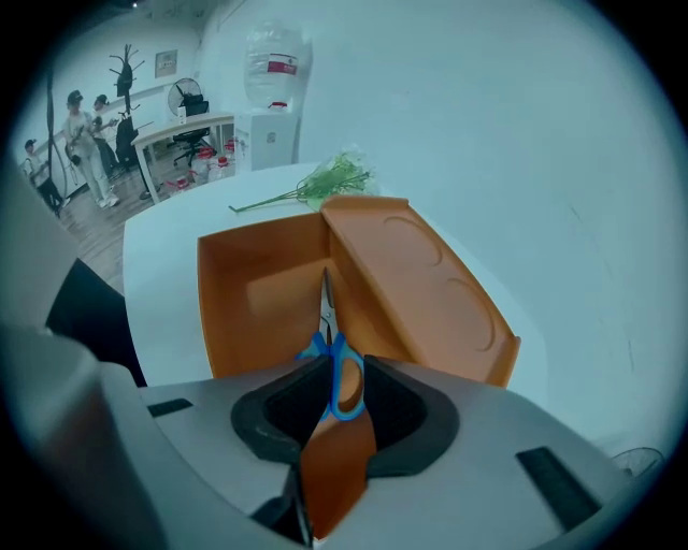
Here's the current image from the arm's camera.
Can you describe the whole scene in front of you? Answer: My gripper is at a white table, with scissors between its jaws and an open orange box beneath them. A sprig of greenery with pale flowers lies behind the box, next to a white wall. Further back on the left are a water dispenser with a large bottle, a desk, a fan, a coat stand and a few people.
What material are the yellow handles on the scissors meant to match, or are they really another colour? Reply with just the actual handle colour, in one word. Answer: Blue
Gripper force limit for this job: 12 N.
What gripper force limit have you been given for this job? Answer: 12 N
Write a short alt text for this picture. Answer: A robot gripper holds a pair of scissors over an open orange box on a white table.
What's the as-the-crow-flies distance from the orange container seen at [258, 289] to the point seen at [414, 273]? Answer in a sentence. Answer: My estimate is 6 inches.
